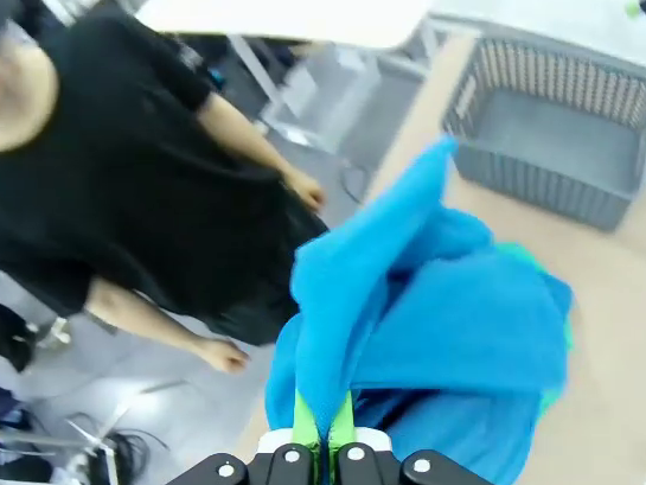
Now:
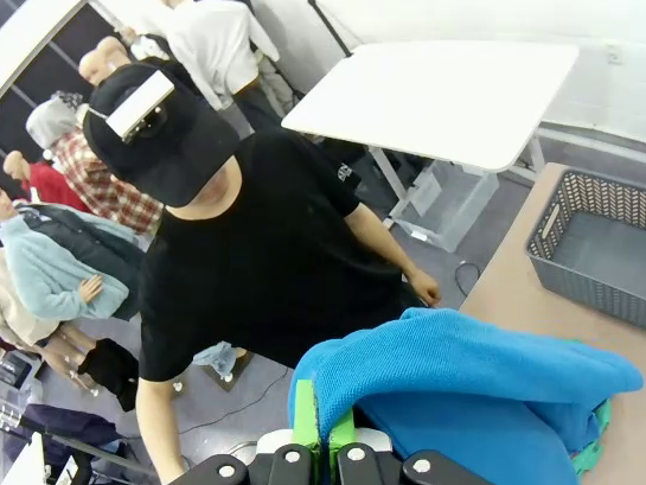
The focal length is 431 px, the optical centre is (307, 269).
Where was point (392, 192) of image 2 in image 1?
[262, 92]
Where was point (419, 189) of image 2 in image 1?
[290, 86]
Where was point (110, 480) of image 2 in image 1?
[20, 455]
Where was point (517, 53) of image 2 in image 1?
out of view
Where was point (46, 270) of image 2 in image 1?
out of view
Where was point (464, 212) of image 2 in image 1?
[345, 109]
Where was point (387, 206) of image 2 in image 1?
[257, 109]
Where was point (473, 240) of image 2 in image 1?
[358, 138]
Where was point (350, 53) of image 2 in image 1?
out of view
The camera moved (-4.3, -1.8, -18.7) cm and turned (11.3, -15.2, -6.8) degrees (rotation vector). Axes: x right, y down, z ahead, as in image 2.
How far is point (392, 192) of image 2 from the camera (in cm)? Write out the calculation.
Same point in image 1: (262, 92)
Lens distortion: too large to triangulate
Depth: about 237.2 cm
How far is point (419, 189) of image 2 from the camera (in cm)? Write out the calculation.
Same point in image 1: (290, 86)
Lens distortion: too large to triangulate
Depth: about 226.1 cm
